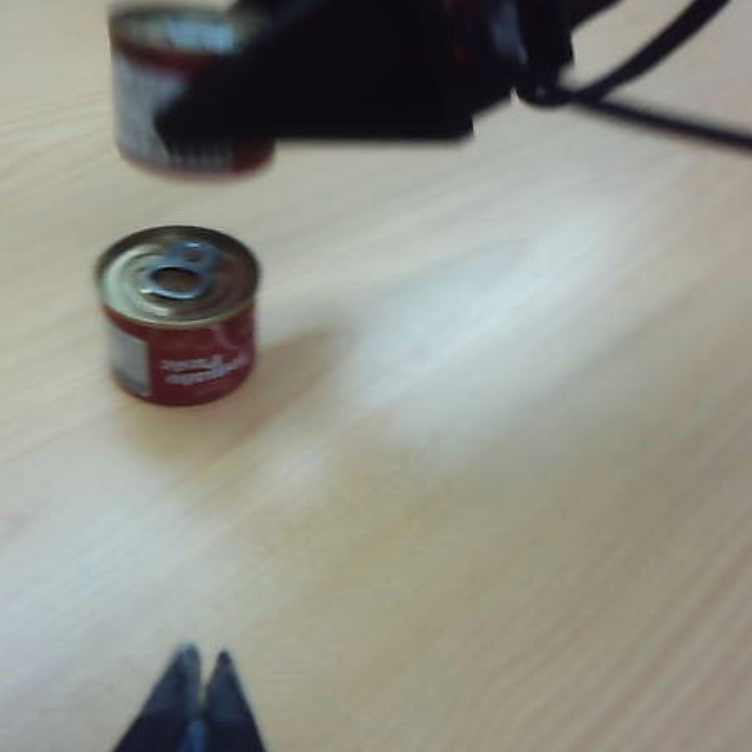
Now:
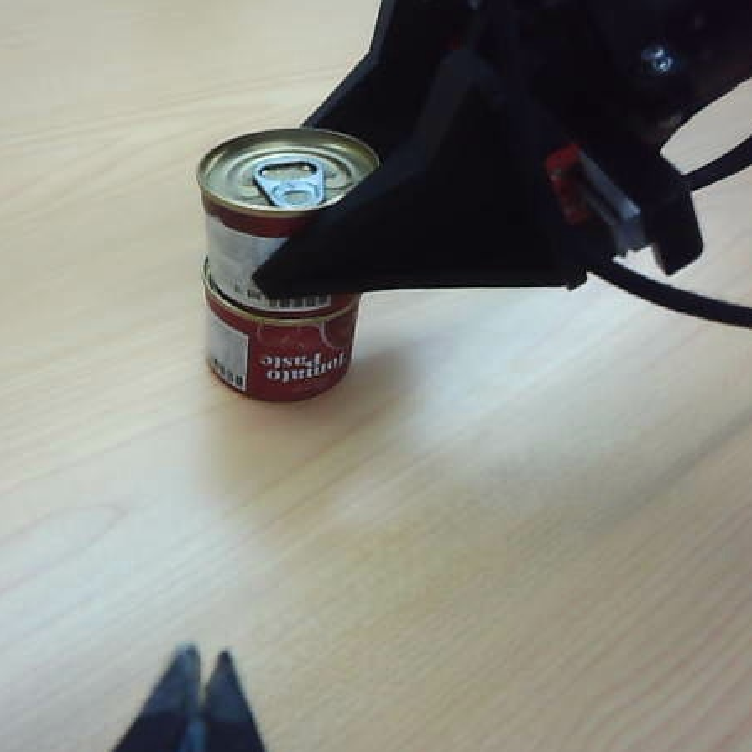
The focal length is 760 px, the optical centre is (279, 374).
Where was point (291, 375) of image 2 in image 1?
[192, 378]
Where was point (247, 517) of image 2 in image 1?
[151, 519]
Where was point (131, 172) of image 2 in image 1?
[32, 178]
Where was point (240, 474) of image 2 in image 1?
[145, 476]
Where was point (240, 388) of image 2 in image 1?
[142, 394]
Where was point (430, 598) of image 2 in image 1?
[332, 585]
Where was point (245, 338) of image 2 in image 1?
[143, 344]
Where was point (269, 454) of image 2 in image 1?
[173, 454]
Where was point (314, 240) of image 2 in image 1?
moved
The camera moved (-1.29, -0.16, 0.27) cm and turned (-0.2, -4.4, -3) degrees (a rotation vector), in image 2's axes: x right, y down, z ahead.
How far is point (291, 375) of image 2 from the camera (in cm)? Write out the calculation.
Match in image 1: (192, 378)
Lens distortion: small
Without the rotation = (192, 378) rotated by (0.2, 4.4, 3) degrees = (251, 372)
Disparity in x = 251 - 291 = -40 px
Pixels from centre = 251 - 279 = -28 px
Depth = (focal length * move right - pixels from centre * move ahead) / disparity = (760 * (-1.29) - (-28) * 0.27) / (-40) = (-980.4 - (-7.56)) / (-40) = -972.84 / (-40) = 24.3 cm
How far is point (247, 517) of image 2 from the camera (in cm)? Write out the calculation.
Match in image 1: (151, 519)
Lens distortion: small
Without the rotation = (151, 519) rotated by (0.2, 4.4, 3) degrees = (203, 509)
Disparity in x = 203 - 247 = -44 px
Pixels from centre = 203 - 279 = -76 px
Depth = (focal length * move right - pixels from centre * move ahead) / disparity = (760 * (-1.29) - (-76) * 0.27) / (-44) = (-980.4 - (-20.52)) / (-44) = -959.88 / (-44) = 21.8 cm
